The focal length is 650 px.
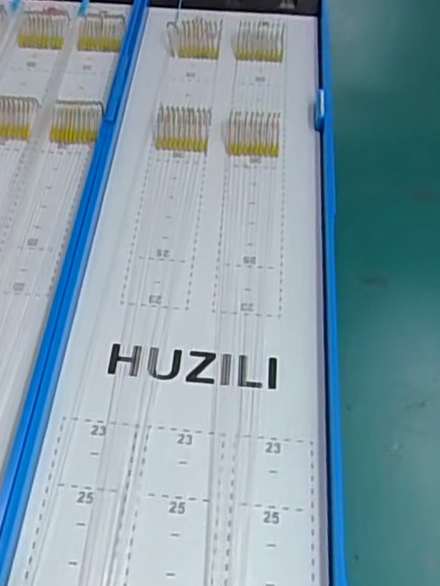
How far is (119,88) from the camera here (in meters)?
0.27

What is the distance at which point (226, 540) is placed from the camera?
0.562ft

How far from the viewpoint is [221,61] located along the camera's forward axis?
0.29 metres

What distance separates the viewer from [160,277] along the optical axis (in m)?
0.22

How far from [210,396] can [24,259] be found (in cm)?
8.3

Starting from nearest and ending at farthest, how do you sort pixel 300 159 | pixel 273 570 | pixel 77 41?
pixel 273 570 < pixel 300 159 < pixel 77 41

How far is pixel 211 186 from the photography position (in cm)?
24.9

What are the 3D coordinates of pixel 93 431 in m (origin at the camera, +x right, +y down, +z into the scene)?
(-0.037, 0.041, 0.187)

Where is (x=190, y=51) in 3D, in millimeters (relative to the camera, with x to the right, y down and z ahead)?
(-14, -110, 295)

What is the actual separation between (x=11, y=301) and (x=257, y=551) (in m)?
0.11

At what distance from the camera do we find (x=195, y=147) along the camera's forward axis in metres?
0.26

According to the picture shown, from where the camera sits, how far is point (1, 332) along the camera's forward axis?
209 mm

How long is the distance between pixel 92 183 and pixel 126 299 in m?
0.06

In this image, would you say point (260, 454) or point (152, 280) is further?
point (152, 280)

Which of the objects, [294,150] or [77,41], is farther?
[77,41]

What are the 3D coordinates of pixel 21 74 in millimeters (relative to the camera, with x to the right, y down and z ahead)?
(-88, -97, 284)

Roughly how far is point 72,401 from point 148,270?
2.14 inches

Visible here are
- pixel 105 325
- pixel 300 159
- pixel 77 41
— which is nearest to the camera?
pixel 105 325

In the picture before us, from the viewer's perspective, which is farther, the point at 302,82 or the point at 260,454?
the point at 302,82

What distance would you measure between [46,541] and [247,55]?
0.735 ft

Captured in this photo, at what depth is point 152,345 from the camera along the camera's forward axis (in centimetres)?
20.5

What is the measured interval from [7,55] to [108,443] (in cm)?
19.7

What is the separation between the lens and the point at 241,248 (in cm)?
23.0
